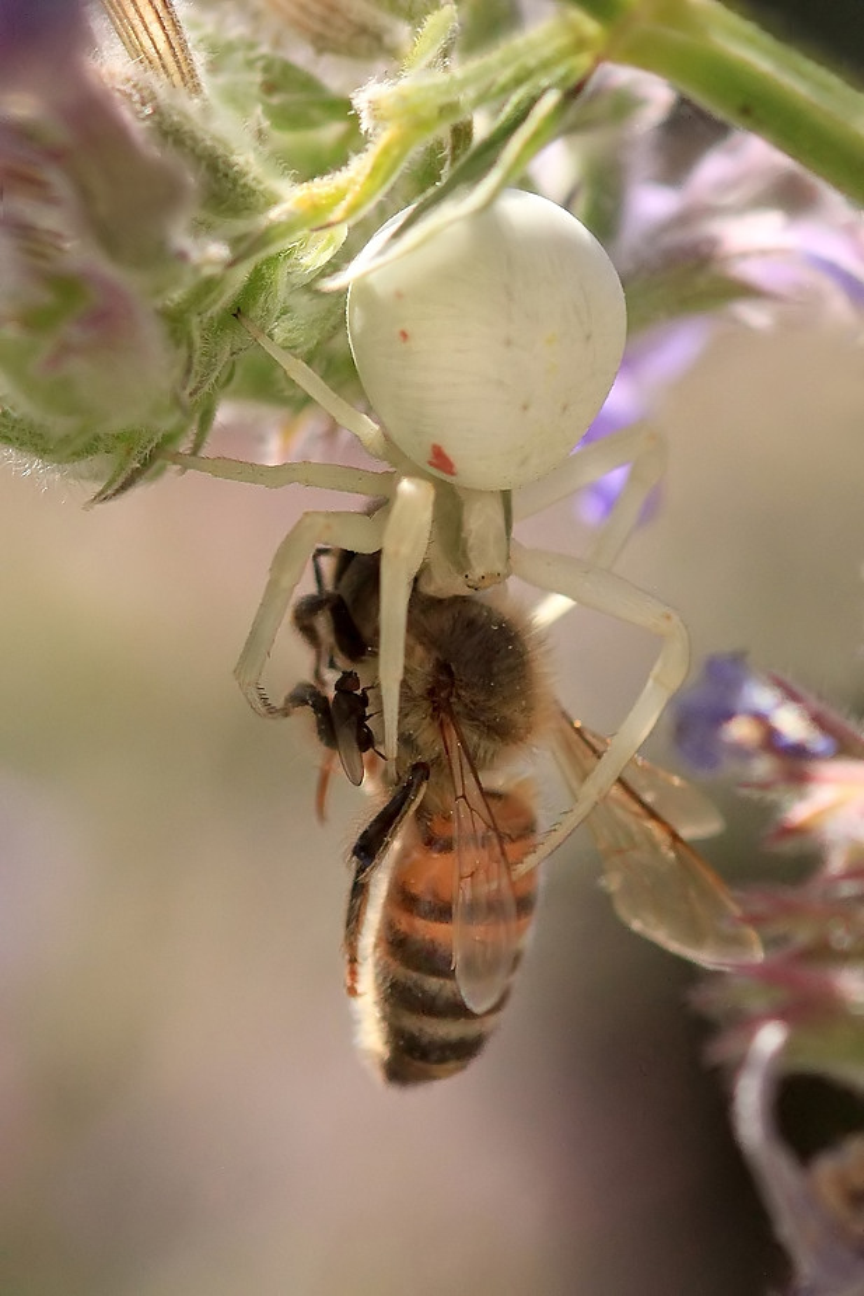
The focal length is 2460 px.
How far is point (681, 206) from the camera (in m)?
0.067
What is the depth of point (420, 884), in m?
0.059
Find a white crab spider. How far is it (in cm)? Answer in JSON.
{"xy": [479, 442], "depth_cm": 4.9}
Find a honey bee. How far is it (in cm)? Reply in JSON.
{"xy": [482, 824], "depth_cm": 5.7}
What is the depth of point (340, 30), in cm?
5.8
